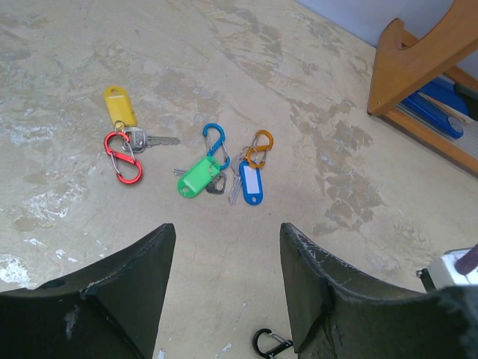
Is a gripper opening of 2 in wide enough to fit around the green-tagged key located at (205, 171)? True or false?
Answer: true
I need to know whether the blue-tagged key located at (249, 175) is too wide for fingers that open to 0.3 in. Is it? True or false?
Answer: true
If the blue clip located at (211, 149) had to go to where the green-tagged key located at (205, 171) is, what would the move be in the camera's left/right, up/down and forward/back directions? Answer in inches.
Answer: 0.2 in to the left, 0.9 in down and 0.5 in back
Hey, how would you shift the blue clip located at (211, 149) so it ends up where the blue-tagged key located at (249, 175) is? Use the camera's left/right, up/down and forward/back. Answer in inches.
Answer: 1.5 in to the right, 1.0 in down and 0.3 in forward
